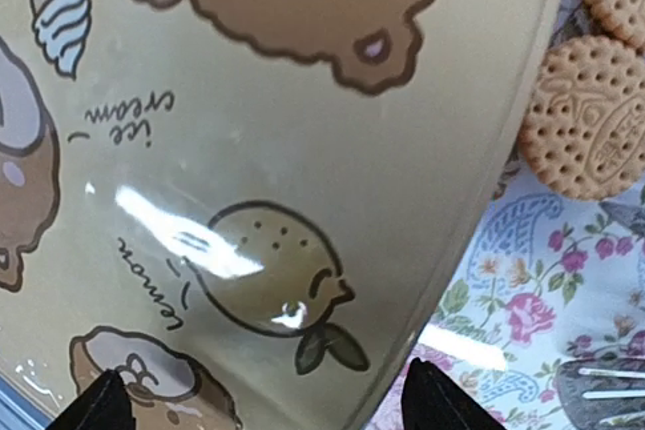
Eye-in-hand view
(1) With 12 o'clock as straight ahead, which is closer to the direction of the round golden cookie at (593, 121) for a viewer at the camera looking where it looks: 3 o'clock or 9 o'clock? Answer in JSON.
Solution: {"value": "3 o'clock"}
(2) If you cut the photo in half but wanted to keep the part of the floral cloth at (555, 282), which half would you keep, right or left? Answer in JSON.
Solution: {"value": "right"}
